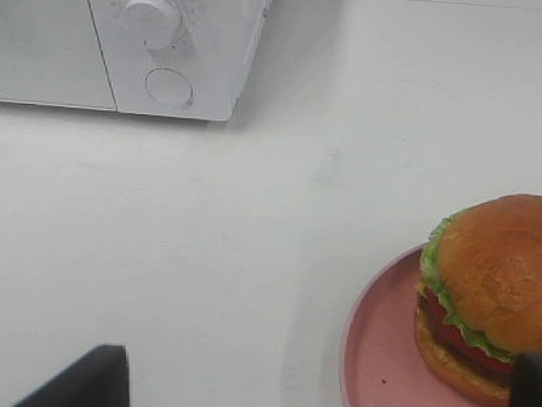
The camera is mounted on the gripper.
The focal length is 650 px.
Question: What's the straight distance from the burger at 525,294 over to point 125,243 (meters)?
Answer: The distance is about 0.274 m.

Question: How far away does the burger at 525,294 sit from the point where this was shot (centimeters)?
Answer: Somewhere near 31.0 cm.

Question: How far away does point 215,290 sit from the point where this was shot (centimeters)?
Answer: Roughly 43.4 cm from the viewpoint.

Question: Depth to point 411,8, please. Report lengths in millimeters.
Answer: About 669 mm from the camera.

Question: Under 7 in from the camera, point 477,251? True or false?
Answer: False.

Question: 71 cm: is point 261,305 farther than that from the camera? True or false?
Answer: False.

